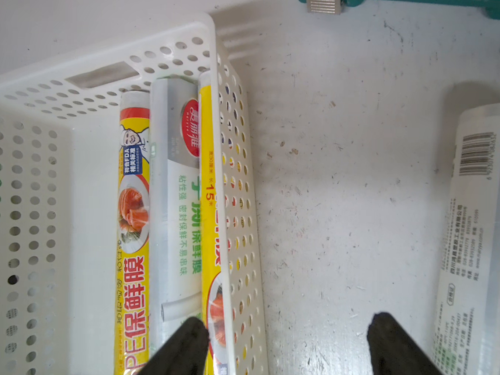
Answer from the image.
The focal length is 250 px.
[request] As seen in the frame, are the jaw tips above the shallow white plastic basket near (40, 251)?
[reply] No.
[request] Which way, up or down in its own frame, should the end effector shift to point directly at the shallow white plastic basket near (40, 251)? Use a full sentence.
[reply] To aim directly at the shallow white plastic basket near (40, 251), the end effector must shift, in its own frame, down.
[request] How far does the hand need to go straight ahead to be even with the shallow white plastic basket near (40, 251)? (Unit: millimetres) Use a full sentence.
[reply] Only counting the approach direction, the shallow white plastic basket near (40, 251) is forward of the fingertip plane by 145mm.
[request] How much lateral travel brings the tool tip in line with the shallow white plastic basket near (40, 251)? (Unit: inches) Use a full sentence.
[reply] Seen from the wrist camera, the shallow white plastic basket near (40, 251) is offset from the fingertips by 10in left.
